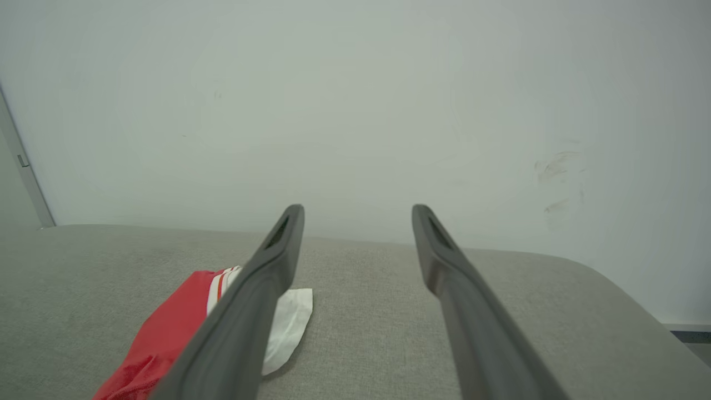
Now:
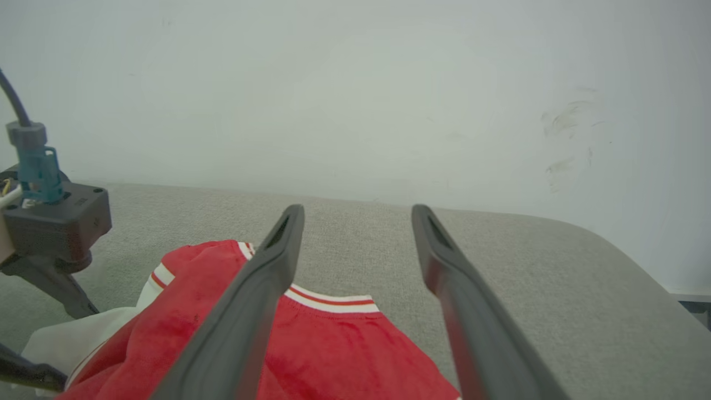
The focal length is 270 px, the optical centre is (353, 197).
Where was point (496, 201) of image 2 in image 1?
[501, 239]
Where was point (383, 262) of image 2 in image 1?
[407, 293]
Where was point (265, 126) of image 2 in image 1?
[296, 178]
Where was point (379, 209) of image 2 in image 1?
[398, 249]
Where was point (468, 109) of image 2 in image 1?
[470, 161]
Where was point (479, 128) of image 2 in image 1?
[480, 176]
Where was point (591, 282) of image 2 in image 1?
[581, 308]
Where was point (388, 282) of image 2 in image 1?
[412, 309]
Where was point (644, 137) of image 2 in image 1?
[627, 179]
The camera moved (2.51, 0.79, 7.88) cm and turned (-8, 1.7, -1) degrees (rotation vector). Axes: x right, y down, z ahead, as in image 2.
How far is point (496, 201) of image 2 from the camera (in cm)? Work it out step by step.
Same point in image 1: (501, 239)
Lens distortion: small
With the camera's turn undone = (501, 239) rotated by (8, -1.7, 1) degrees = (489, 203)
Disparity in x = 489 - 496 = -7 px, too small to triangulate
Depth ≈ 56.4 cm
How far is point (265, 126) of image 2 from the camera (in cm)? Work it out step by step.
Same point in image 1: (296, 178)
Lens distortion: small
With the camera's turn undone = (296, 178) rotated by (8, -1.7, 1) degrees = (287, 138)
Disparity in x = 287 - 265 = 22 px
Pixels from centre = 287 - 353 = -66 px
Depth = (focal length · move right - pixels from centre · move ahead) / disparity = (270 · 2.51 - (-66) · 7.88) / 22 = (677.7 - (-520.08)) / 22 = 1197.78 / 22 = 54.4 cm
